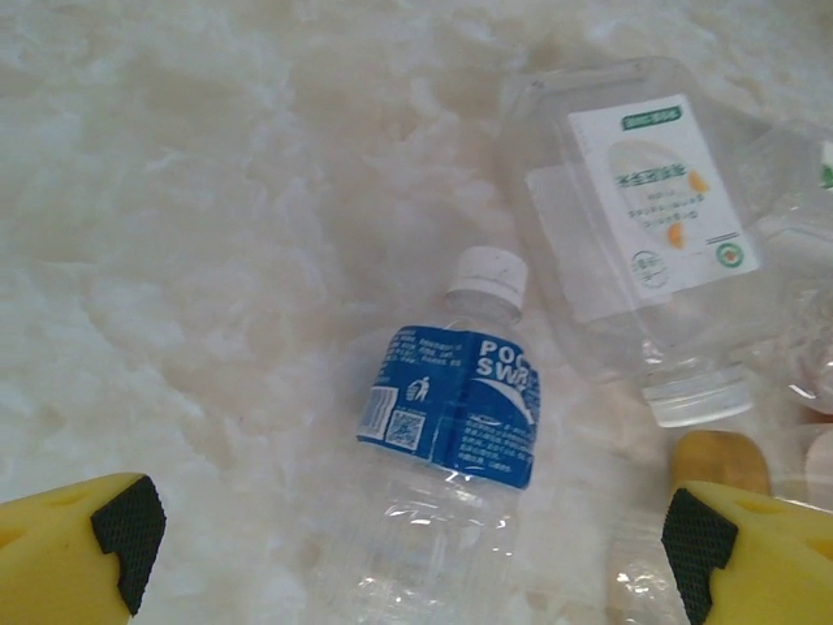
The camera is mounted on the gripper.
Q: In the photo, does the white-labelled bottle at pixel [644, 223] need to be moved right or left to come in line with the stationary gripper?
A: left
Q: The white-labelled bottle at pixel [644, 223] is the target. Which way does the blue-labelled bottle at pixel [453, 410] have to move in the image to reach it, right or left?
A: right
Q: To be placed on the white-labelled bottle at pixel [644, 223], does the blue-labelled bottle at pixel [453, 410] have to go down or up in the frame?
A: up
